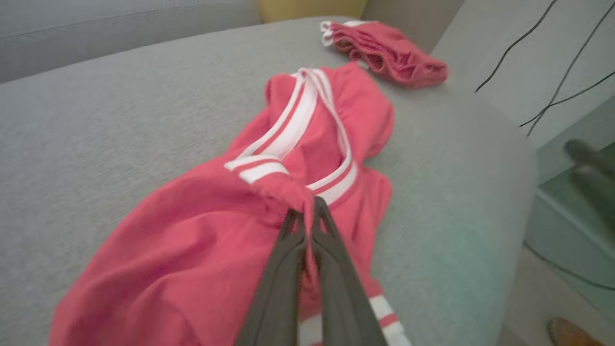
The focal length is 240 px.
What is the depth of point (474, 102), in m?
0.394
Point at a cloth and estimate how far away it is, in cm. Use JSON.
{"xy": [375, 43], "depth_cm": 30.3}
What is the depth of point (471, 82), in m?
0.809
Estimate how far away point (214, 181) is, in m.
0.127
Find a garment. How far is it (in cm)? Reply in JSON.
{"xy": [161, 292], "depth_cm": 10.7}
